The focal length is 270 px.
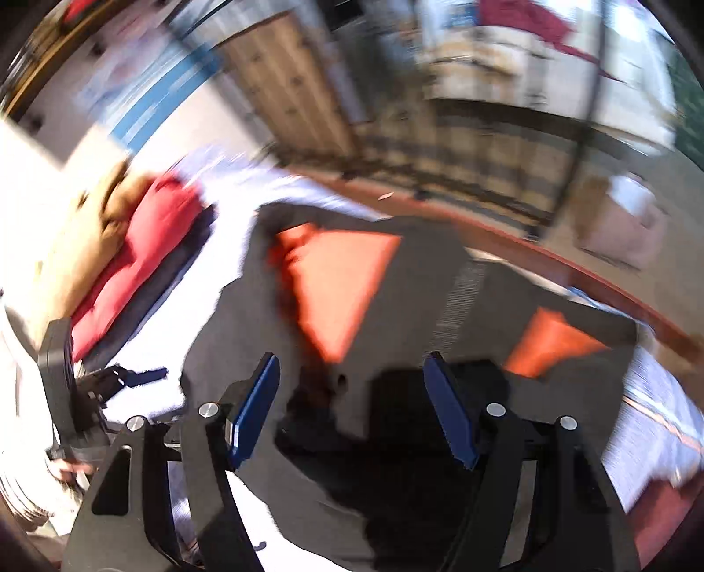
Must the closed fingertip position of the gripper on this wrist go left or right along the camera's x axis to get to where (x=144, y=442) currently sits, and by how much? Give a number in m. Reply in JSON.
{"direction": "left", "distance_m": 0.061}

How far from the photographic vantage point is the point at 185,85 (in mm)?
758

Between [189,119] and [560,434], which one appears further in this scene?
[189,119]

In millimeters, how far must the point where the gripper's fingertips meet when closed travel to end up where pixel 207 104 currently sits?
1323

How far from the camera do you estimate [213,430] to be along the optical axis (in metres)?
0.06

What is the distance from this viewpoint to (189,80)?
755mm

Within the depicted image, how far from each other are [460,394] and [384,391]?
5.12 inches

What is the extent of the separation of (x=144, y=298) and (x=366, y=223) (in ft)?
1.60

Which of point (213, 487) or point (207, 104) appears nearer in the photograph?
point (213, 487)

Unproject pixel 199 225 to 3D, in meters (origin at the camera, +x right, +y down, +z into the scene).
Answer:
(-0.305, -0.122, 0.474)

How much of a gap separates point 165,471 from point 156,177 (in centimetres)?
55.1

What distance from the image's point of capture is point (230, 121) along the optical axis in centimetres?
102.6

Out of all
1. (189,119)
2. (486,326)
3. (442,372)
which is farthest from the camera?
(189,119)

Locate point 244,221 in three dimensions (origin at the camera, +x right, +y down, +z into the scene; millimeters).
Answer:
(-184, -112, 436)

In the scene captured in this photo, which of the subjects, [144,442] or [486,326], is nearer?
[144,442]

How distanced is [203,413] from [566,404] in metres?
0.22

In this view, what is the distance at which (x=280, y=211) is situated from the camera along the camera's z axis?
357 mm

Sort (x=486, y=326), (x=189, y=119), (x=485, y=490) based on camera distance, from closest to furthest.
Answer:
(x=485, y=490) < (x=486, y=326) < (x=189, y=119)

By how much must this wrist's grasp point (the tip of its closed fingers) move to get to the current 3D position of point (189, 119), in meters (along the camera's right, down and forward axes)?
(-0.722, -0.786, 0.746)

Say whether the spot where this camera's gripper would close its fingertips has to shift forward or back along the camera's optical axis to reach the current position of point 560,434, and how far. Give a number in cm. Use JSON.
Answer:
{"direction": "back", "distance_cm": 7.7}

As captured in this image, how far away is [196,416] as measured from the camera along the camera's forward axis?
6.6 centimetres

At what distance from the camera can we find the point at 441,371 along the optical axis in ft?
0.31

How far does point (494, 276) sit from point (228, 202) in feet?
1.59

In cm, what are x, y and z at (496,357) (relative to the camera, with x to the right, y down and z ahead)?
(11.0, 5.3, 17.8)

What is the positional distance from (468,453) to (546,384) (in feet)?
0.48

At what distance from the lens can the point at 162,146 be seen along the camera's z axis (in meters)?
0.86

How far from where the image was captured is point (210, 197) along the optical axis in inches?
20.31
